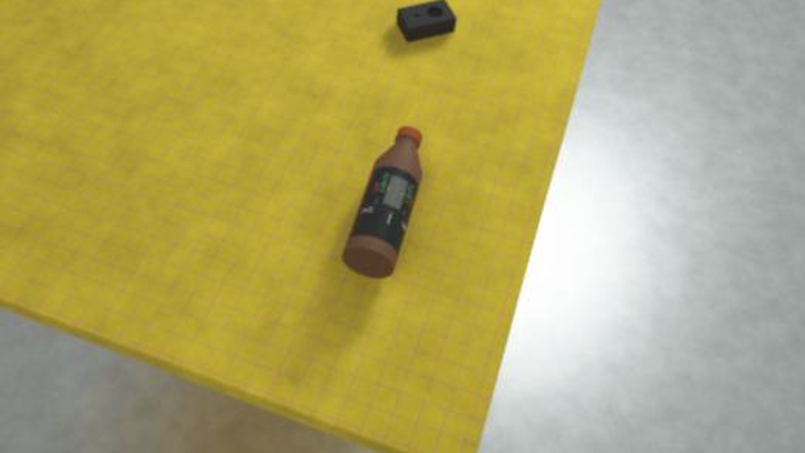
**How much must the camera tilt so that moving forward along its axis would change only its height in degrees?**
34°

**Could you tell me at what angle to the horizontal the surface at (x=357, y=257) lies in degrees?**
90°

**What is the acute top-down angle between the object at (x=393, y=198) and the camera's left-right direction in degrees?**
76°

